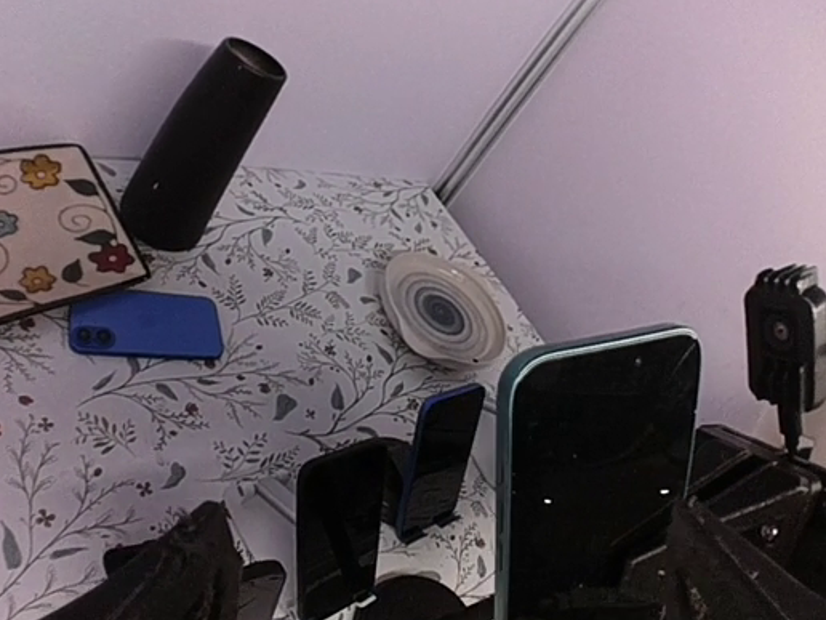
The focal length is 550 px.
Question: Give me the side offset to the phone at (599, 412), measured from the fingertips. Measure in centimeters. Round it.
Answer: right 4cm

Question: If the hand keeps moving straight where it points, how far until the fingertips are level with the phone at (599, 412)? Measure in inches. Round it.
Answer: ~2in

